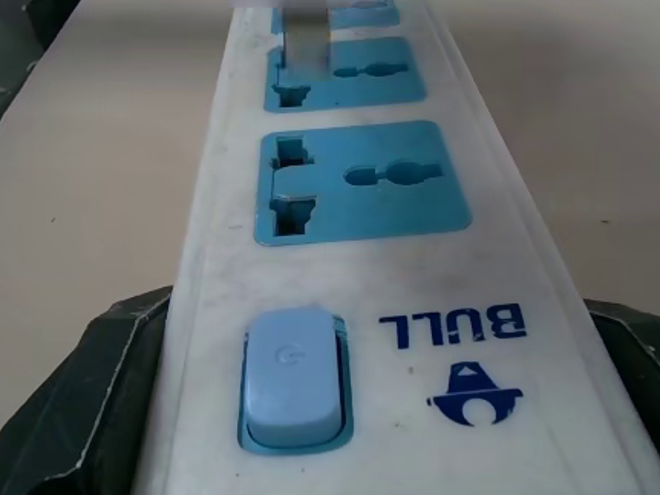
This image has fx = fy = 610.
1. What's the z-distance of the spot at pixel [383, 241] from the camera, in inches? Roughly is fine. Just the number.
3
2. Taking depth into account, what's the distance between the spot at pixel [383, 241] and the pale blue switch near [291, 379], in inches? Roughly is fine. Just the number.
1
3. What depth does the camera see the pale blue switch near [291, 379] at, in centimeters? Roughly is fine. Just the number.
7
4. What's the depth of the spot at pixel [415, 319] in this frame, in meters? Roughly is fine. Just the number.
0.07
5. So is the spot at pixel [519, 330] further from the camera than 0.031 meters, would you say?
Yes
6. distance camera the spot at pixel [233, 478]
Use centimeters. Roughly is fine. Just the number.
6
